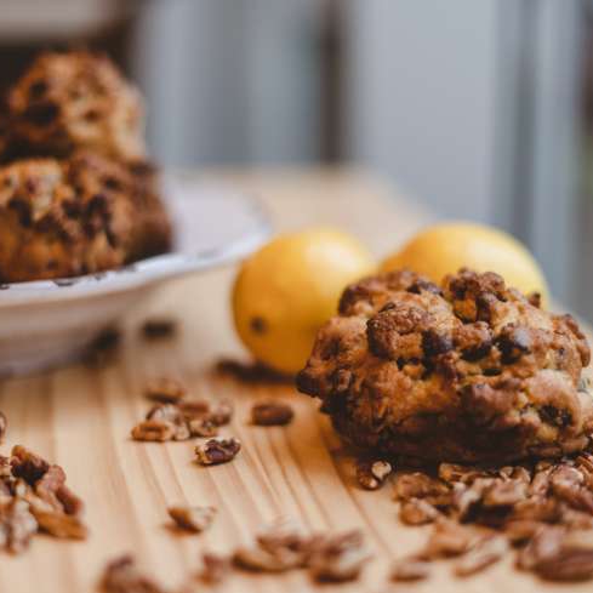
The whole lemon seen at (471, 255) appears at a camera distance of 61.2 cm.
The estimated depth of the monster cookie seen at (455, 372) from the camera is 51.0 cm.
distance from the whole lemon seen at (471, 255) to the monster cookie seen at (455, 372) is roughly 11.1 cm
